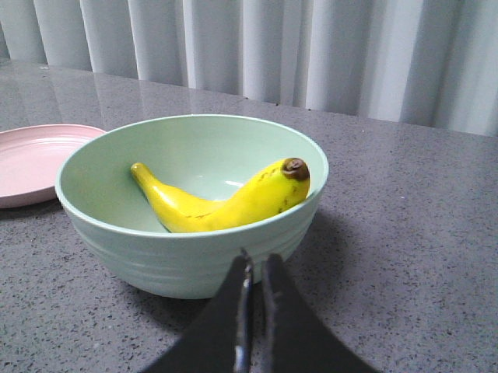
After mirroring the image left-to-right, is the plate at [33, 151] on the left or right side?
right
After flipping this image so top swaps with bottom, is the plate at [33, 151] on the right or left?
left
